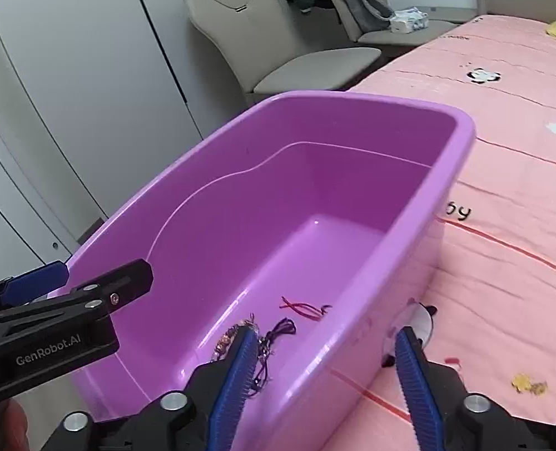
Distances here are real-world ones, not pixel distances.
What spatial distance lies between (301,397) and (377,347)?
0.144m

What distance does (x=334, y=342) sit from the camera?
0.147 metres

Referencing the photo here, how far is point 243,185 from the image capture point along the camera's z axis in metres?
0.401

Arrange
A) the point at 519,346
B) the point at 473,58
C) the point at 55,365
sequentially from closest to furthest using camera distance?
the point at 55,365, the point at 519,346, the point at 473,58

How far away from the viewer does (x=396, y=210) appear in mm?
383

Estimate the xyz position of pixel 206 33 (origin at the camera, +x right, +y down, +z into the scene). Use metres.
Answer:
(-0.270, -0.677, 1.049)

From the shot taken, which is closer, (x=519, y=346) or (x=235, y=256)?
(x=519, y=346)

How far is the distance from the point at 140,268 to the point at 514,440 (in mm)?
177

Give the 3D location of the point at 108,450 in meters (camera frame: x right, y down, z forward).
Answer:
(-0.045, 0.054, 0.064)

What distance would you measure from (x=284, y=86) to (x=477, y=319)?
1008 mm

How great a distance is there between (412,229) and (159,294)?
27.3 centimetres

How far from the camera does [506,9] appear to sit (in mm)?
1152

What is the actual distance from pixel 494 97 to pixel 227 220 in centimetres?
66.0

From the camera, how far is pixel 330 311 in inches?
6.25

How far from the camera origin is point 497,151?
0.488m

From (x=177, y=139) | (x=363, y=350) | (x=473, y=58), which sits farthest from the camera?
(x=177, y=139)

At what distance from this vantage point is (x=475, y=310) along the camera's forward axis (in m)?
0.310

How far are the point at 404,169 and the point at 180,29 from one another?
1199 millimetres

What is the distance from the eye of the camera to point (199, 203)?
0.366 meters

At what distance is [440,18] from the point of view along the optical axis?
1357mm

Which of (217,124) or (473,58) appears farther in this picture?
(217,124)

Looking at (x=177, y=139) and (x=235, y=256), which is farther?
(x=177, y=139)

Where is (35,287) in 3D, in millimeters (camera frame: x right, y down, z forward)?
(-169, 37, 189)
